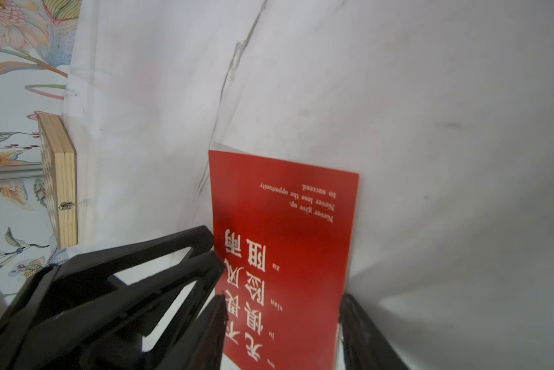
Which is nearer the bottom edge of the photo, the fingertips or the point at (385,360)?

the point at (385,360)

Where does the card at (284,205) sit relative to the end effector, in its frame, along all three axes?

0.1 centimeters right, 3.3 centimeters up, 2.9 centimeters forward

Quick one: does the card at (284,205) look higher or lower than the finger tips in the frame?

higher

